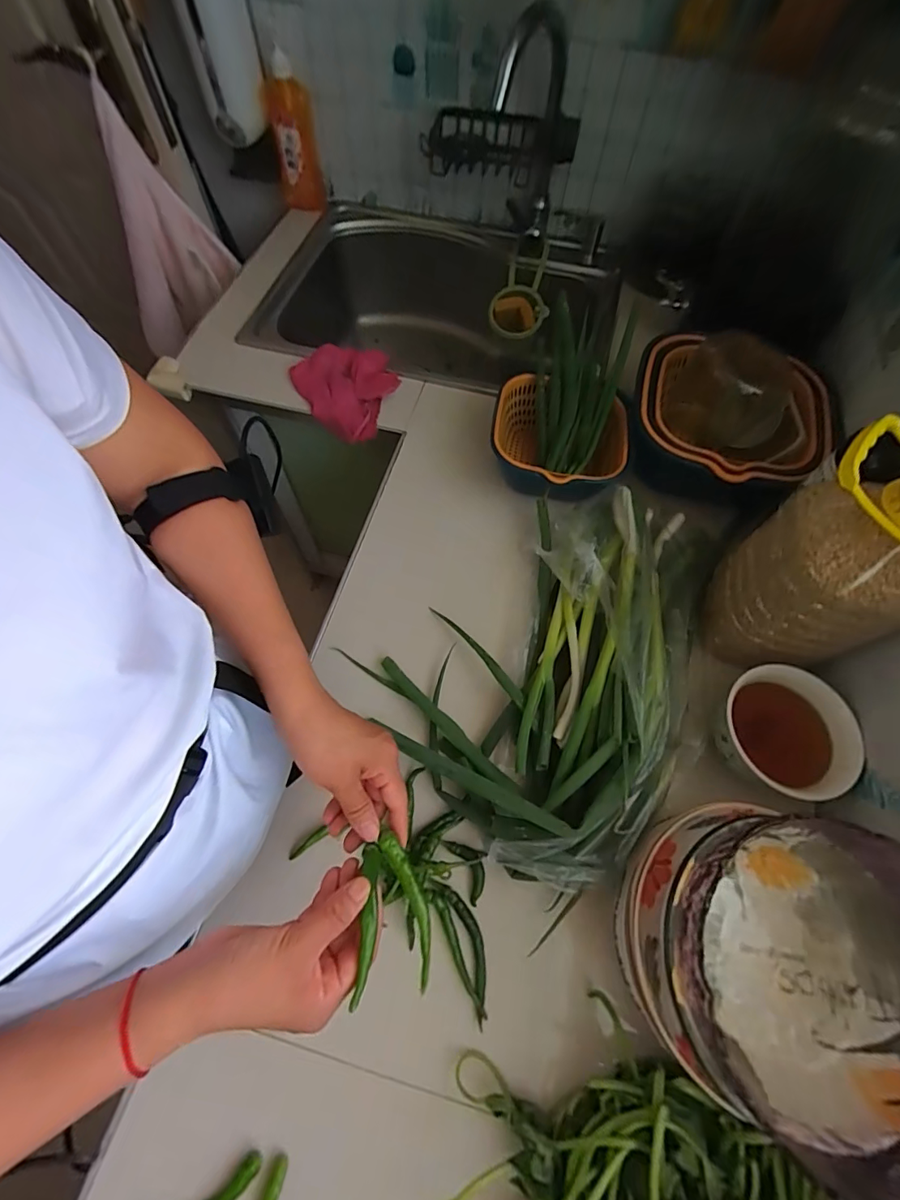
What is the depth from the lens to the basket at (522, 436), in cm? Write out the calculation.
Opposite edges: (490, 436), (629, 436)
True span across the line of sight ≈ 18.9 cm
Apparent span = 629 − 490 = 139 px
Focal length ≈ 470 px
Distance from the camera = focal length × true span ÷ apparent span = 470 × 18.9 ÷ 139 = 63.9 cm
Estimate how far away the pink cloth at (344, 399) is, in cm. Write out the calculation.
Opposite edges: (290, 382), (400, 382)
True span across the line of sight ≈ 16.7 cm
Apparent span = 400 − 290 = 110 px
Distance from the camera = focal length × true span ÷ apparent span = 470 × 16.7 ÷ 110 = 71.4 cm
